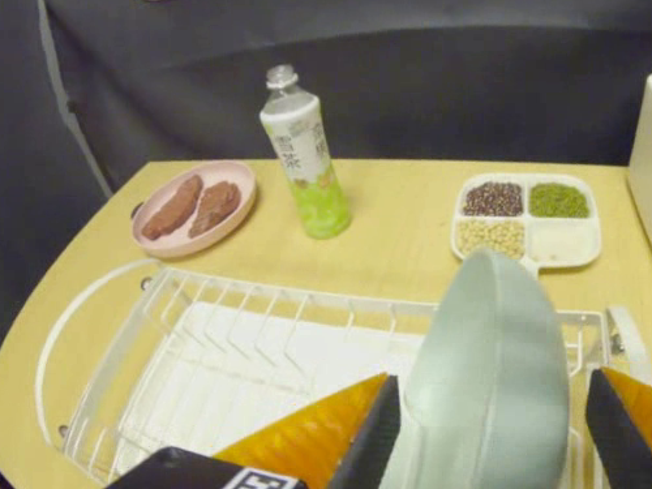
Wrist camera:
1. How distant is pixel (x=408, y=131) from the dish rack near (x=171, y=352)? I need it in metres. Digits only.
0.50
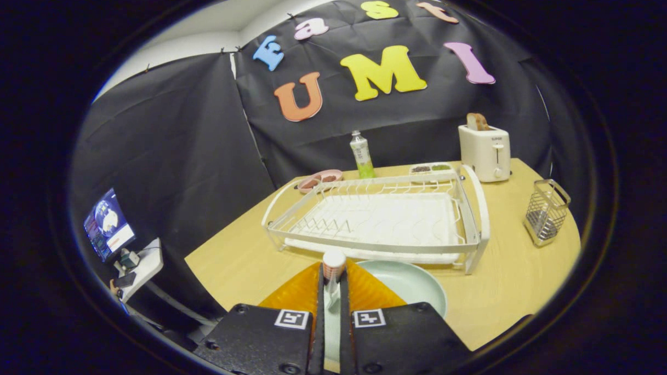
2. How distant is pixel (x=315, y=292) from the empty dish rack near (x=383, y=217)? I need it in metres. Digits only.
0.33
